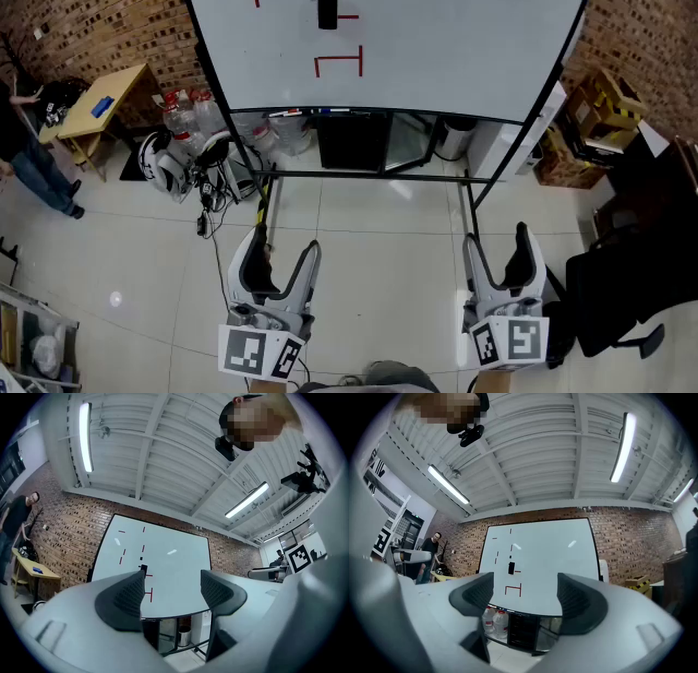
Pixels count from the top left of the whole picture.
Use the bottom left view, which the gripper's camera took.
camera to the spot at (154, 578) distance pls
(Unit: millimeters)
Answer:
634 millimeters.
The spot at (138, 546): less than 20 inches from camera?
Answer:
No.
